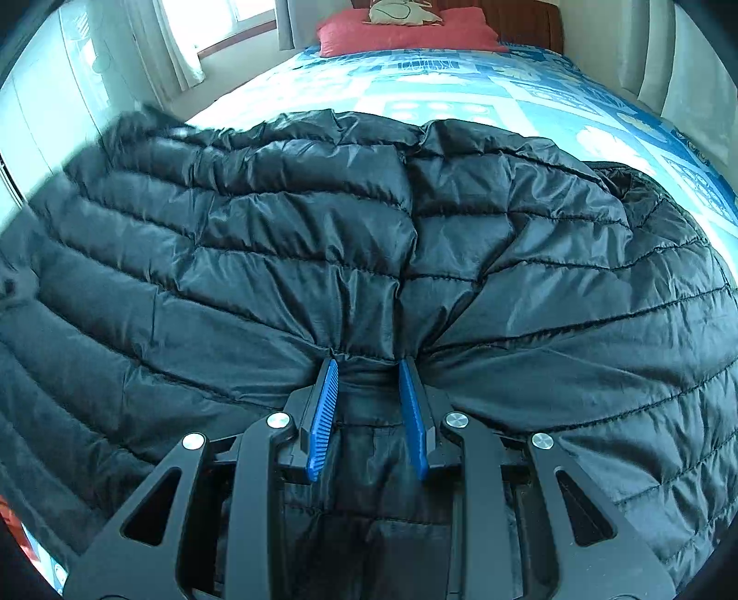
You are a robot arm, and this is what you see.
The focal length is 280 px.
If I'm looking through this camera, how far away is the spot at pixel (259,79)? Use meters. 0.787
In terms of distance to the camera, which is greater: the spot at pixel (197,195) or the spot at pixel (581,402)? spot at pixel (197,195)
Is it the case that the spot at pixel (445,320) is closer to the camera than the spot at pixel (263,113)? yes
How far from the spot at pixel (538,368) is the spot at pixel (524,184)? Use meters. 0.100
So how far away from us is the spot at pixel (524,184) in this picture? Use meters. 0.134
Depth estimate for the spot at pixel (538,368), please. Use meters. 0.103
